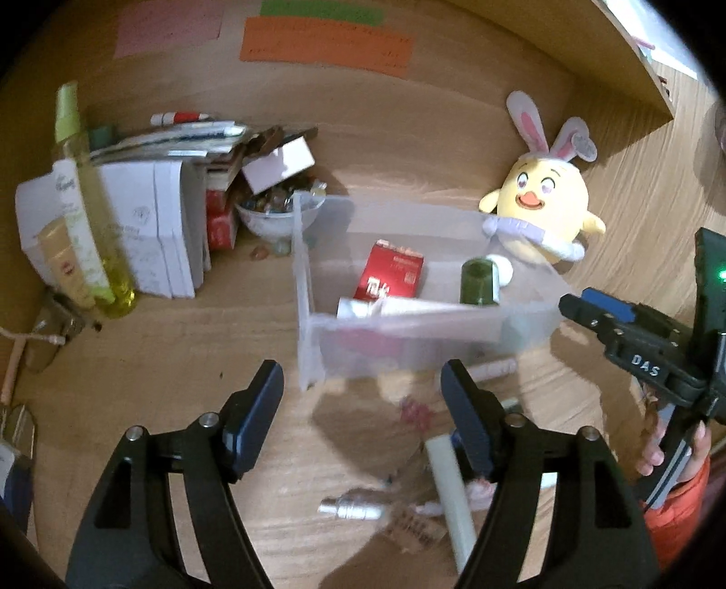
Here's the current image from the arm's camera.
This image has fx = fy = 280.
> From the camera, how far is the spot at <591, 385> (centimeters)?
The depth is 22.7 centimeters.
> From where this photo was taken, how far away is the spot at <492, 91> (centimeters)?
The depth is 30.2 centimeters.
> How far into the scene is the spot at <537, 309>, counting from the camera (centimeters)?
Looks like 19.2 centimeters.
